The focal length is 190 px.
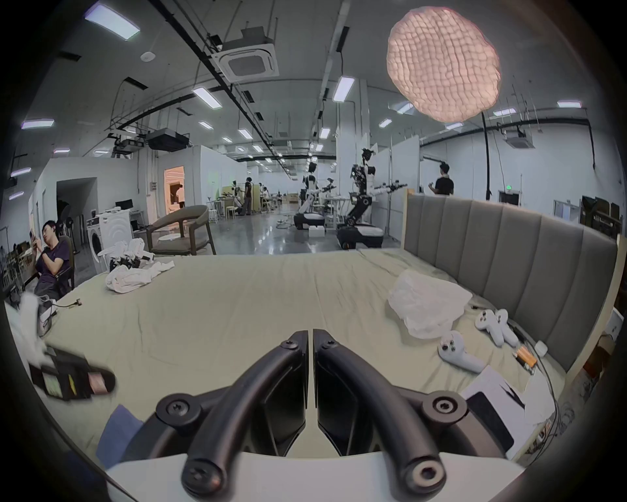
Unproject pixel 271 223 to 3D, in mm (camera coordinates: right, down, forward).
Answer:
(-1203, -815, 5193)

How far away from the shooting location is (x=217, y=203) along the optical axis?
6.315 m

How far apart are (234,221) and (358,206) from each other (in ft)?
14.797

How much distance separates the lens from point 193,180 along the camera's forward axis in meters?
5.743

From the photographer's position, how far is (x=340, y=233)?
2.699 meters

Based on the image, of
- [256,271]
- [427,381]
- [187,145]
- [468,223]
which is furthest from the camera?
[187,145]

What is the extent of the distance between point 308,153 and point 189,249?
22.949 feet

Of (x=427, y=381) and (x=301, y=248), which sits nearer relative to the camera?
(x=427, y=381)

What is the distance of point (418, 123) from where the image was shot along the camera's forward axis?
5884 millimetres

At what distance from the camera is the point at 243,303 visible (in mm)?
556

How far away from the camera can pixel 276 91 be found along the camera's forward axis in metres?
4.906

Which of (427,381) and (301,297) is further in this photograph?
(301,297)

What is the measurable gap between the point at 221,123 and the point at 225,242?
5.802 m

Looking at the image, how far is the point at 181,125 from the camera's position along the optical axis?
4767mm

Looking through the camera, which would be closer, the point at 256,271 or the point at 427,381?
the point at 427,381

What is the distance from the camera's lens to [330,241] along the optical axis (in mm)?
3309

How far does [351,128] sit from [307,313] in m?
6.379

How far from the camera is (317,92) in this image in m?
4.964

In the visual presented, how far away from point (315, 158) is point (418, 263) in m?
7.205

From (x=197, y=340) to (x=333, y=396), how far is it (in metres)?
0.457

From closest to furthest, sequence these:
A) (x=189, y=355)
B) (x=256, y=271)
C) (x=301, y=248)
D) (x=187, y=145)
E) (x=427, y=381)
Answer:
1. (x=427, y=381)
2. (x=189, y=355)
3. (x=256, y=271)
4. (x=301, y=248)
5. (x=187, y=145)

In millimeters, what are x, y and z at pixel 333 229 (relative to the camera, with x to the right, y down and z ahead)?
(434, -480, 4035)

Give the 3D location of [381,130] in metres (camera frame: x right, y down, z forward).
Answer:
(2.748, -4.934, 6.199)
